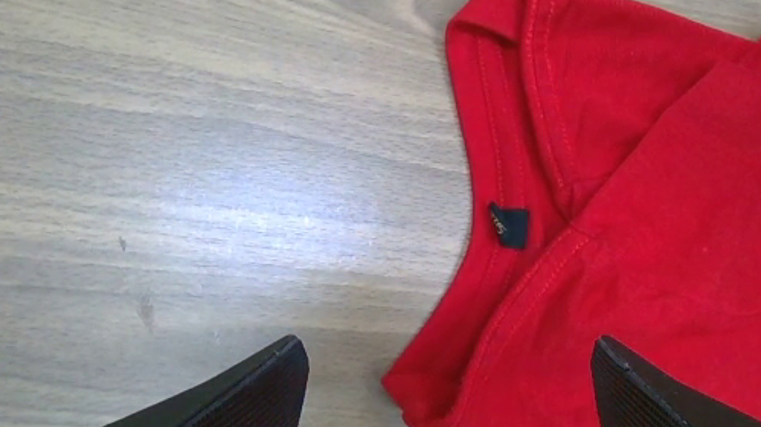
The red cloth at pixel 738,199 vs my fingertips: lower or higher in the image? higher
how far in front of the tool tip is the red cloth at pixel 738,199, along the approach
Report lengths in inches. 4.4 in
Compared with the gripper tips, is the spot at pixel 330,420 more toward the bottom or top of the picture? bottom
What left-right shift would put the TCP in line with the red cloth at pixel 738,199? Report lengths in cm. 12.5 cm right
